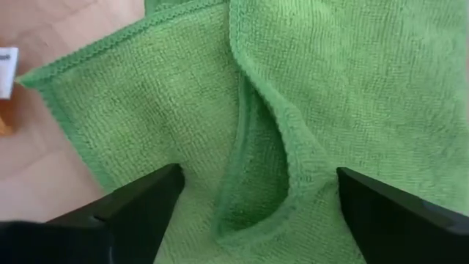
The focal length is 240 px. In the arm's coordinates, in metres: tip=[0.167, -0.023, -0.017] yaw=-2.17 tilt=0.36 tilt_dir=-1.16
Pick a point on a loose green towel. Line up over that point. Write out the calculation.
Loose green towel: at (256, 147)
Where the gripper would land: (259, 173)
Gap right in the picture ≈ -0.003 m
Gap up in the picture ≈ 0.013 m
Picture right, in the arm's axes = (cos(yaw), sin(yaw)) = (cos(-2.17), sin(-2.17)) = (-0.564, -0.826)
Picture up, in the arm's axes = (-sin(yaw), cos(yaw)) = (0.826, -0.564)
Move = gap right × picture right + gap up × picture up = -0.003 × (-0.564, -0.826) + 0.013 × (0.826, -0.564) = (0.012, -0.005) m
Target = tip + move = (0.167, -0.023) + (0.012, -0.005) = (0.179, -0.028) m
Length of the move = √(0.012² + (-0.005)²) = 0.013 m
Already lined up (within 0.02 m)? 0.013 < 0.02, so yes
